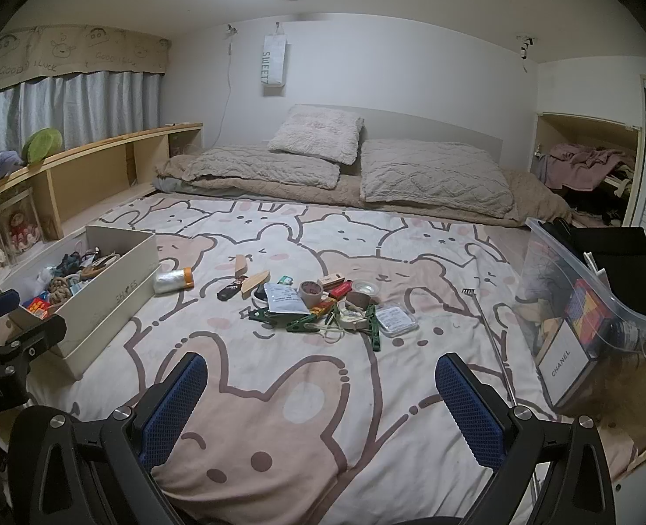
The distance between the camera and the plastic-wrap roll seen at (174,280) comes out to 0.484 m.
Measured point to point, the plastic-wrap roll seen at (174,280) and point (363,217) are 0.614 m apart.
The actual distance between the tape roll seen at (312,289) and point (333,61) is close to 1.259 m.
